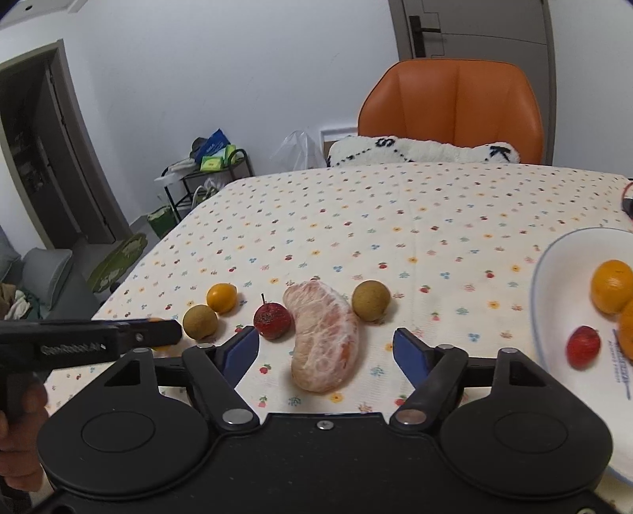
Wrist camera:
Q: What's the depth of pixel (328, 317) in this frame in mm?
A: 181
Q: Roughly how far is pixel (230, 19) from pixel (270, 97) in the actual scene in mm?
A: 587
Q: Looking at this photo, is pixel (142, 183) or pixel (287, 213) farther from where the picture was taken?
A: pixel (142, 183)
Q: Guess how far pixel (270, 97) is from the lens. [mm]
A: 1514
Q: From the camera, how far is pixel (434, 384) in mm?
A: 70
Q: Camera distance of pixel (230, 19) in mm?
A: 1216
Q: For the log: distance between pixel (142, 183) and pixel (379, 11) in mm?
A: 2224
